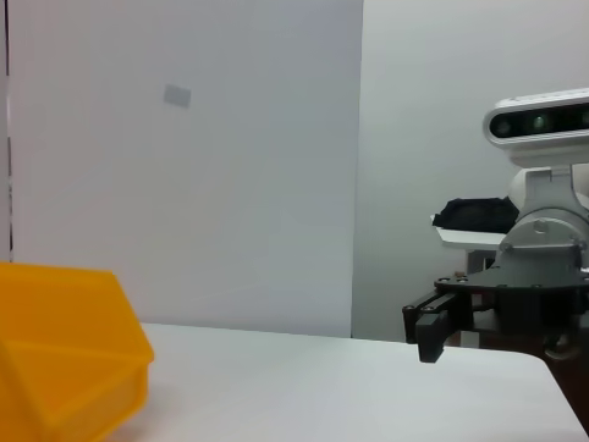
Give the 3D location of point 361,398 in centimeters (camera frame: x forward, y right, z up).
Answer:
(64.9, 5.7, -15.4)

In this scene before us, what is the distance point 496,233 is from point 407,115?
24.03 inches

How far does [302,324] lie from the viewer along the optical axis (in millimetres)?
856

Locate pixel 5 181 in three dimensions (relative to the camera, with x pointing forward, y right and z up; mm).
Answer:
(847, -332, 46)

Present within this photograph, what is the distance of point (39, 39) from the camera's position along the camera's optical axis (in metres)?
0.84

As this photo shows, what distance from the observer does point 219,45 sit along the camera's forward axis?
823mm

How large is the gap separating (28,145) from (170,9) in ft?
0.75

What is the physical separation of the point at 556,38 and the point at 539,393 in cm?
201.4

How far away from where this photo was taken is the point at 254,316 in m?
0.86

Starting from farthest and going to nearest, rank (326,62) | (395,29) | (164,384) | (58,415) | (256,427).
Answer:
(395,29) → (326,62) → (164,384) → (256,427) → (58,415)

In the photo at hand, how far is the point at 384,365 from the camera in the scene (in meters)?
0.74

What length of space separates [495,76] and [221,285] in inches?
73.34

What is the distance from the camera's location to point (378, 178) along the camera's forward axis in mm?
2561

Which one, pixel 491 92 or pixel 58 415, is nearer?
pixel 58 415

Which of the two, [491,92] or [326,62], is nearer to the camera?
[326,62]

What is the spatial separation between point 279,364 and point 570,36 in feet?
6.80

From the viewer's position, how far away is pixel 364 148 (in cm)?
254.0

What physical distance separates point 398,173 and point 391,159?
56 millimetres

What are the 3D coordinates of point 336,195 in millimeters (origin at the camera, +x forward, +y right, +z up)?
(834, 47, 28)

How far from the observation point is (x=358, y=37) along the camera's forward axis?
2.658 ft

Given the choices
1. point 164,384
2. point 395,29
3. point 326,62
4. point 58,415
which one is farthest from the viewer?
point 395,29

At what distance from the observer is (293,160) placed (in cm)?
83.3

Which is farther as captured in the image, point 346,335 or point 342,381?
point 346,335
